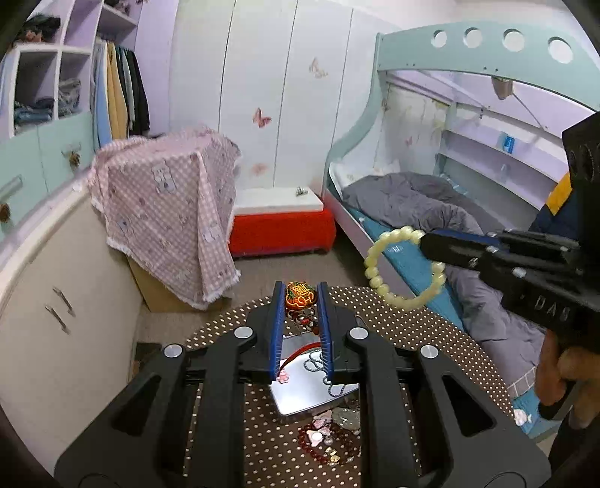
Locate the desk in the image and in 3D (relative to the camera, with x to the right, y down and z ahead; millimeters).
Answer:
(431, 330), at (229, 172, 336)

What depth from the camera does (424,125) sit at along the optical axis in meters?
1.63

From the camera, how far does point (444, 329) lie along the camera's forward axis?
33.6 centimetres

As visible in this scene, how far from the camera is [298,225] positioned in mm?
1423

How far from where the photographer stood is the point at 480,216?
1.08 m

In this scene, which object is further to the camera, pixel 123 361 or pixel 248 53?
pixel 248 53

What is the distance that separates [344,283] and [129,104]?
1.60 m

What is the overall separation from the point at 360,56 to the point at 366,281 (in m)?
1.55

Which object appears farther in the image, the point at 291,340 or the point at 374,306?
the point at 374,306

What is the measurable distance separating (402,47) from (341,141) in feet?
2.69

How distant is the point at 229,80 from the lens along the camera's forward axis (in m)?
1.15

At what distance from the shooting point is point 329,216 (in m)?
1.45

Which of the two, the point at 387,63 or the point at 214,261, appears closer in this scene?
the point at 214,261

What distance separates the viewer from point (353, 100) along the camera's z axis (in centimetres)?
141.0

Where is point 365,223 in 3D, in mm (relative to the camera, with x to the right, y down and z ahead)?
(346, -50, 1232)

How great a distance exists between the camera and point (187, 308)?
41.08 inches

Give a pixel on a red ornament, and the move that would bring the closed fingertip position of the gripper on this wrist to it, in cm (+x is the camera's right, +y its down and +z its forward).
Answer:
[300,295], offset (0.0, -0.1, -1.0)

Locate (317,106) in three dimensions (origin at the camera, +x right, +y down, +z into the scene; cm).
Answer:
(10.9, -84.1, 138.0)

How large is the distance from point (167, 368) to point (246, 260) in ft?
4.84
